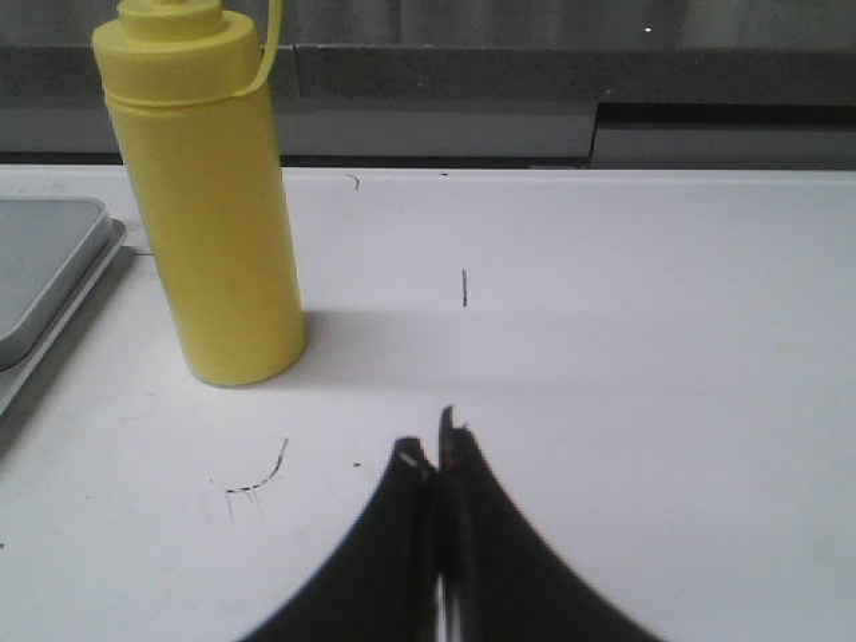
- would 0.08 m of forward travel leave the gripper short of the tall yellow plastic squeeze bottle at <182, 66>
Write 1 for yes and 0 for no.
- 1
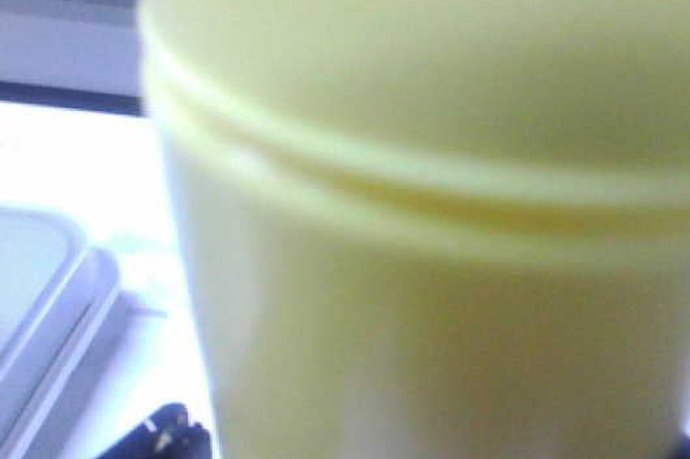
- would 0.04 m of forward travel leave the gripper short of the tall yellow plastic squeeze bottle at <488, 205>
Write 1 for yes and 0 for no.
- 0
